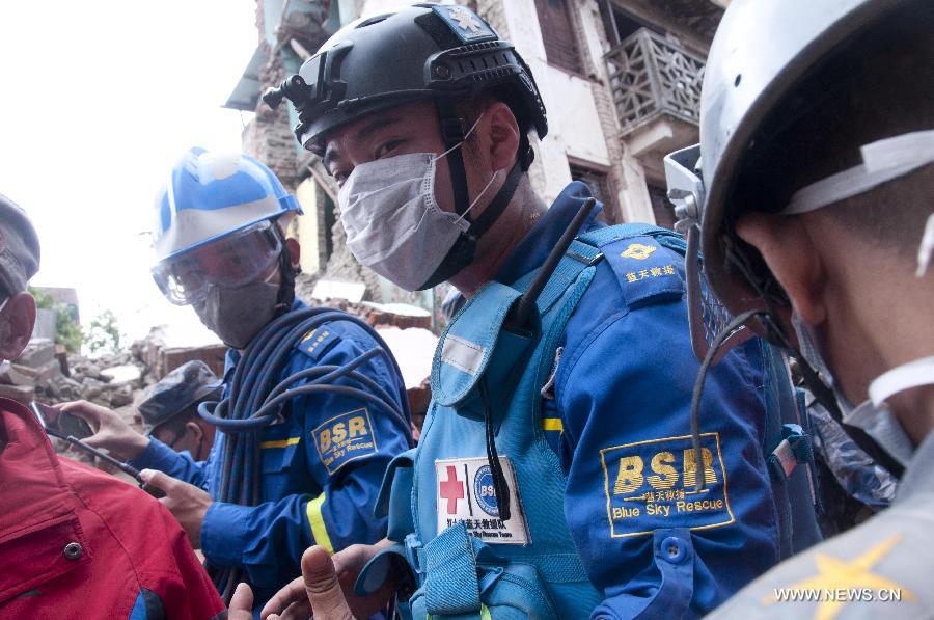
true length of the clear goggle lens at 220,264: 18.9cm
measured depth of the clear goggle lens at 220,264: 93.8cm
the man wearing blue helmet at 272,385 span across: 54.9cm
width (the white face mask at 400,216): 14.4cm
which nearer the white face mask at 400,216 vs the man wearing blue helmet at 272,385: the white face mask
